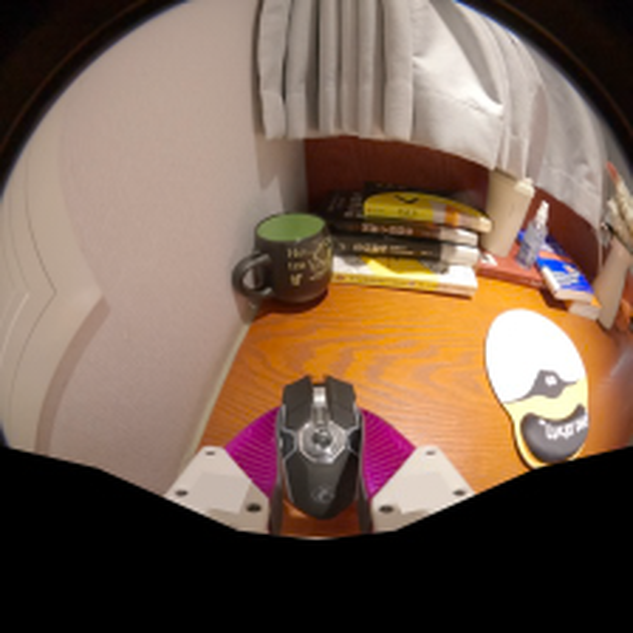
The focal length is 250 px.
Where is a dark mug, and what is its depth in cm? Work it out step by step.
Location: (292, 261)
Edges: (244, 258), (332, 258)
Span in pixels = 332 - 244 = 88 px
Actual span ≈ 9.6 cm
Depth = focal length × actual span / span in pixels = 250 × 9.6 / 88 = 27.3 cm
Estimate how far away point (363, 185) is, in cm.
43.6
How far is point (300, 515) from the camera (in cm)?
15.0
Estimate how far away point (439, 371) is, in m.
0.236
